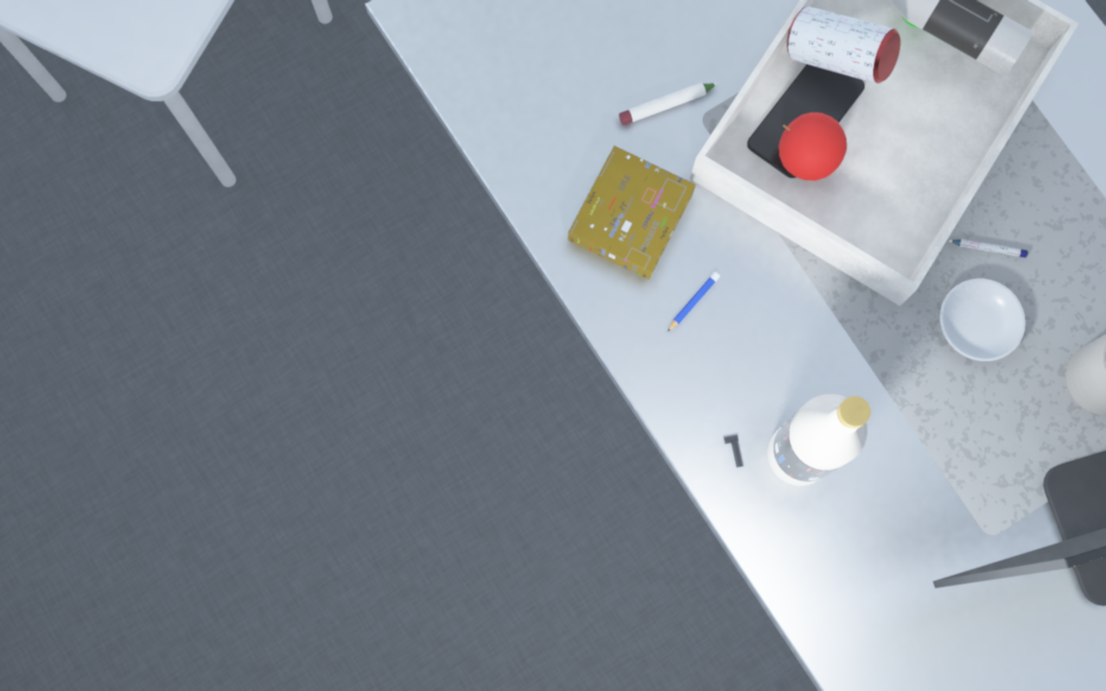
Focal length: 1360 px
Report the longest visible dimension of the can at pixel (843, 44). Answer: 0.13 m
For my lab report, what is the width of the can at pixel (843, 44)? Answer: 0.06 m
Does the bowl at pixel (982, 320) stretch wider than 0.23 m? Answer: no
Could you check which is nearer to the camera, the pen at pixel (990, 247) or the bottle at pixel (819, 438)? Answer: the bottle
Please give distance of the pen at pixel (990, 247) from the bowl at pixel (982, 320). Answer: 0.09 m
